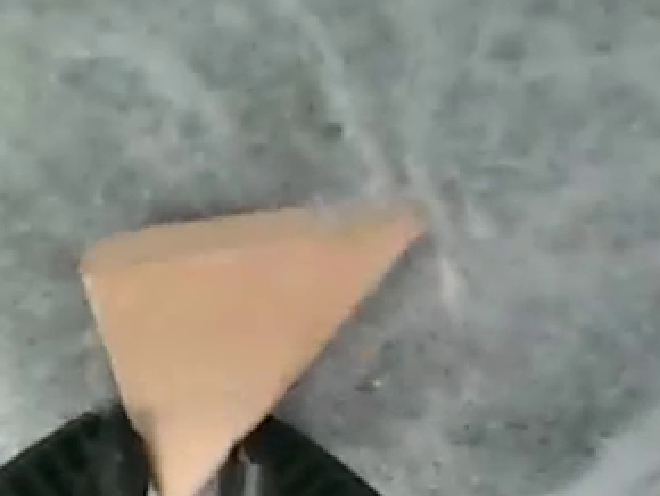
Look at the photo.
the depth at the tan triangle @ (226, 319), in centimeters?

Roughly 10.5 cm.

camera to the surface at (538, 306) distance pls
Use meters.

About 0.111 m.

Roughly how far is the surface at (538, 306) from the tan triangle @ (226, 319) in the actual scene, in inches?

Approximately 1.3 in.

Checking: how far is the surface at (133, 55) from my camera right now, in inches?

That's 4.0 in.

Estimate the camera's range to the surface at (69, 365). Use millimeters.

Roughly 113 mm.

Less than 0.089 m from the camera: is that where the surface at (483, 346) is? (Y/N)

N.

